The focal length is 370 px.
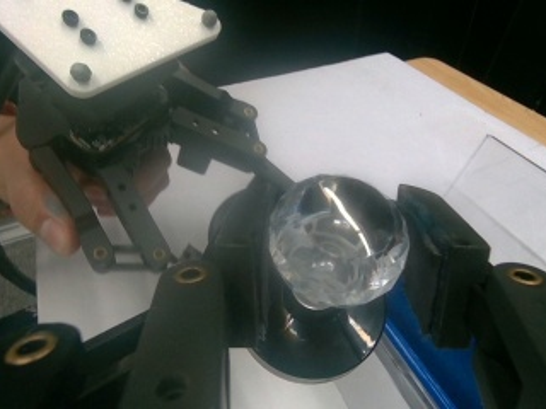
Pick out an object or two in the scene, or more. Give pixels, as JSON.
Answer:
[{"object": "glass ball", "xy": [336, 241]}]

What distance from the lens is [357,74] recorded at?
514mm

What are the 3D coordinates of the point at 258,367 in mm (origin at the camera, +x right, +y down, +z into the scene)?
(-8, 98, 225)

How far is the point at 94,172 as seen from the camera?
0.565ft

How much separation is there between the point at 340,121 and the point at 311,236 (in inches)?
14.12

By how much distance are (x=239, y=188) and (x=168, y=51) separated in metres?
0.212

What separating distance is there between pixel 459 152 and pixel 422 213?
341 mm

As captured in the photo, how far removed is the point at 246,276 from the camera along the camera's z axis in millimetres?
78

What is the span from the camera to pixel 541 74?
4.255 feet

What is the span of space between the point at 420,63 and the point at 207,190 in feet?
1.424

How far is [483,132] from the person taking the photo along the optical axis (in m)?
0.408

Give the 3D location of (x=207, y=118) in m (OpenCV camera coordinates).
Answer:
(-0.034, -0.045, 0.198)

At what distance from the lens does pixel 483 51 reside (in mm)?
1262

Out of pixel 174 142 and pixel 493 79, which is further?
pixel 493 79

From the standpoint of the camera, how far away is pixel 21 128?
0.163 meters

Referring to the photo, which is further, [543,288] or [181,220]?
[181,220]

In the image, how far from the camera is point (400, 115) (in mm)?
434

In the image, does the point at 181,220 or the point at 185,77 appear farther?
the point at 181,220
